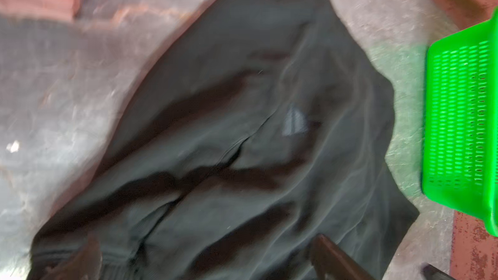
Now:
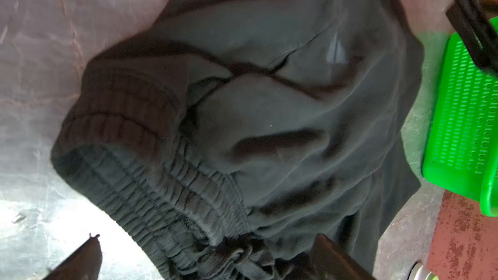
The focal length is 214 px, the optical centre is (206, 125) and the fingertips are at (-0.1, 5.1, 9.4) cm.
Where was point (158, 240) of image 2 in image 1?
out of view
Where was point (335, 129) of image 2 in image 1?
[305, 197]
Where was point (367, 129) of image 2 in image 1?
[339, 189]
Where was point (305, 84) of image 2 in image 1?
[263, 167]
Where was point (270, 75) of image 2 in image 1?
[223, 173]
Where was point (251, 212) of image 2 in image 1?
out of view
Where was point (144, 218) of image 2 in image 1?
out of view
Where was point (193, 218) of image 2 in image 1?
out of view
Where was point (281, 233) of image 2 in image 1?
out of view
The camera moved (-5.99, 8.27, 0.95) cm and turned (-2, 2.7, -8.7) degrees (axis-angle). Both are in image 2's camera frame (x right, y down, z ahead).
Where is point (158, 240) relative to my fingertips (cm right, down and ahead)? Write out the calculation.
Match in image 1: out of view, so can't triangulate
Depth ≈ 16.3 cm
Right of the camera ≈ -3.7 cm
Down from the camera ≈ 8.1 cm
Offset = (right, down, depth) - fingertips = (-3.7, 8.1, 16.3) - (-0.1, 5.1, 9.4) = (-3.6, 3.0, 6.9) cm
Is that point where the fingertips would close? no
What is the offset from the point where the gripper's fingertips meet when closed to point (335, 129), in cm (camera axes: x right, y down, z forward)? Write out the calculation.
Match in image 1: (305, 197)
Lens distortion: small
Corrected for the turn = (305, 197) rotated by (2, -2.7, 8.7) degrees = (281, 200)
Parallax in y = 200 - 129 = 71 px
Pixels from centre = 200 - 125 = 75 px
Depth = (focal length × move down - pixels from centre × move ahead) / parallax = (214 × 8.27 - 75 × 0.95) / 71 = (1769.78 - 71.25) / 71 = 1698.53 / 71 = 23.9 cm
Right of the camera = (x - centre x) × depth / focal length = (335 - 206) × 23.9 / 214 = 14.4 cm
Down from the camera = (y - centre y) × depth / focal length = (129 - 125) × 23.9 / 214 = 0.4 cm
Offset = (right, down, depth) - fingertips = (14.4, 0.4, 23.9) - (-0.1, 5.1, 9.4) = (14.5, -4.7, 14.5) cm
Is that point where the fingertips would close? no
